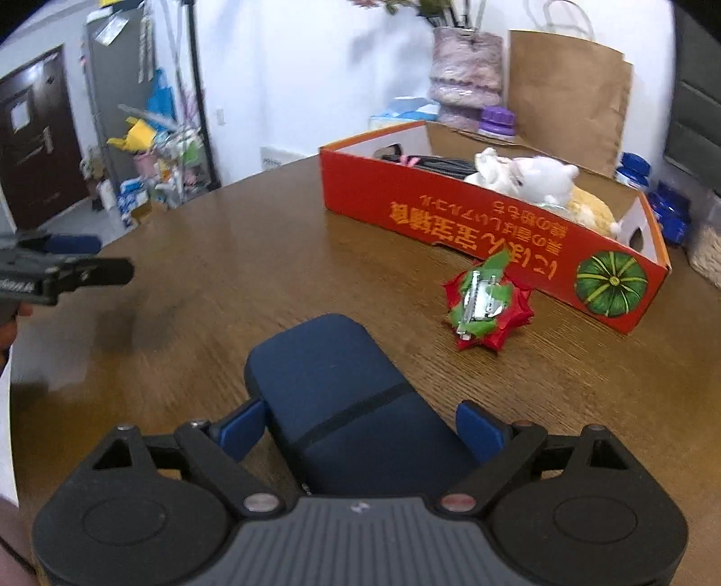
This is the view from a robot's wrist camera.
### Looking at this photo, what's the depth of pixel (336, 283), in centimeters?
25.5 cm

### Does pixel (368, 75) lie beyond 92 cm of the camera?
no

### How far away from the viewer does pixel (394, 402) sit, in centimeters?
12.7 cm

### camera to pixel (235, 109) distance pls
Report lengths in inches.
45.8 in

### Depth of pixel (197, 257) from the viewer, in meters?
0.293 m

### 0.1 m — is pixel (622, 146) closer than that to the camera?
no

